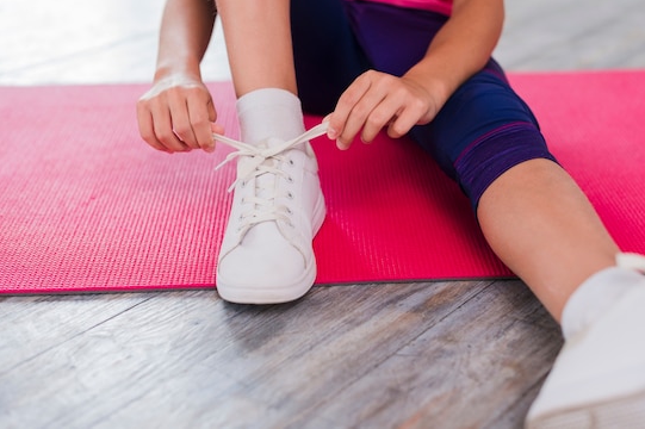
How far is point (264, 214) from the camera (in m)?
0.942
